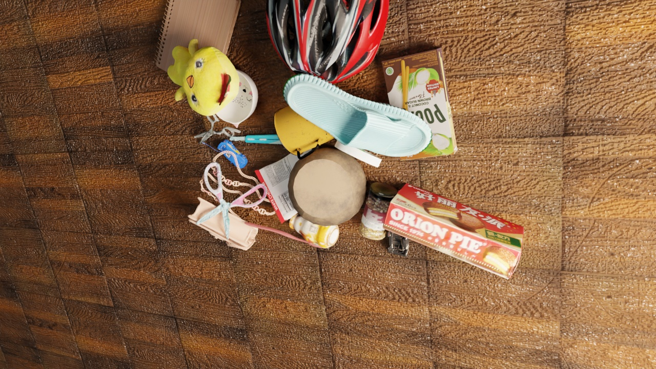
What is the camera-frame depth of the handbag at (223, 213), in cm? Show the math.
Opposite edges: (198, 197), (257, 230)
Real span across the view ≈ 15.8 cm
Apparent span = sqrt((257 - 198)^2 + (230 - 197)^2) = 68 px
Focal length ≈ 470 px
Depth = focal length * real span / apparent span = 470 * 15.8 / 68 = 109.2 cm
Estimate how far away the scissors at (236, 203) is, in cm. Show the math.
Opposite edges: (203, 173), (262, 201)
Real span across the view ≈ 14.3 cm
Apparent span = sqrt((262 - 203)^2 + (201 - 173)^2) = 65 px
Depth = focal length * real span / apparent span = 470 * 14.3 / 65 = 103.4 cm
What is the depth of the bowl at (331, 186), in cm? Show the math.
Opposite edges: (287, 186), (366, 186)
Real span across the view ≈ 15.7 cm
Apparent span = 366 - 287 = 79 px
Depth = focal length * real span / apparent span = 470 * 15.7 / 79 = 93.4 cm
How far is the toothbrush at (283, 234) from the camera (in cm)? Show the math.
Opposite edges: (245, 222), (318, 246)
Real span across the view ≈ 16.8 cm
Apparent span = sqrt((318 - 245)^2 + (246 - 222)^2) = 77 px
Depth = focal length * real span / apparent span = 470 * 16.8 / 77 = 102.5 cm
